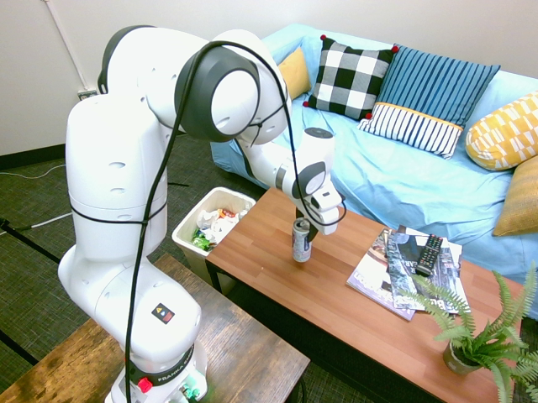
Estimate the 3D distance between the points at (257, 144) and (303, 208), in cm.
37.8
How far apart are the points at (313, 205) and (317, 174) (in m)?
0.136
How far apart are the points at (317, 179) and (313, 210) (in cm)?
15.0
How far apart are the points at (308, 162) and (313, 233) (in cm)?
27.6
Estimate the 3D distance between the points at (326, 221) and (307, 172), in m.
0.170
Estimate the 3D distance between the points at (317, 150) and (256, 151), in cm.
13.5
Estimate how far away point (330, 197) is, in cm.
82.1
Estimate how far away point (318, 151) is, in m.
0.744
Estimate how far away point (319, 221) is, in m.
0.859
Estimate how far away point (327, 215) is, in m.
0.824
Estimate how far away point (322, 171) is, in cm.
74.3
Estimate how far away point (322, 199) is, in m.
0.815
